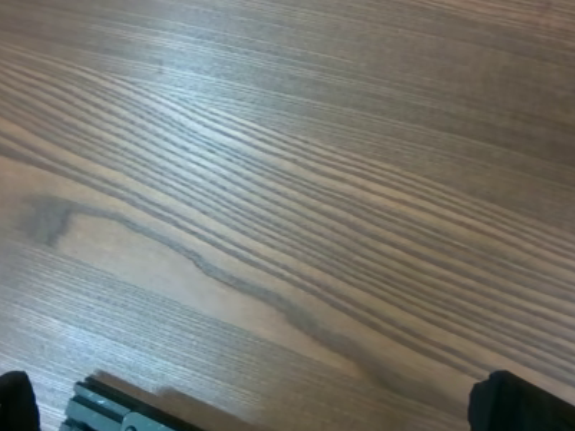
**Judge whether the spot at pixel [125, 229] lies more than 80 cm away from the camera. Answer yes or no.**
no

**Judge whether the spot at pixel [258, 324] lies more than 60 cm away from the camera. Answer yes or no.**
no

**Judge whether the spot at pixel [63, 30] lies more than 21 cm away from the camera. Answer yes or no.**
yes

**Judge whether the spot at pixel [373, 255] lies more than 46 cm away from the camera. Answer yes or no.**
no

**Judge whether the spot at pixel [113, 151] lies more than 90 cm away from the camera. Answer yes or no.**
no

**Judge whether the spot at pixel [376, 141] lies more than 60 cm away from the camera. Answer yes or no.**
no

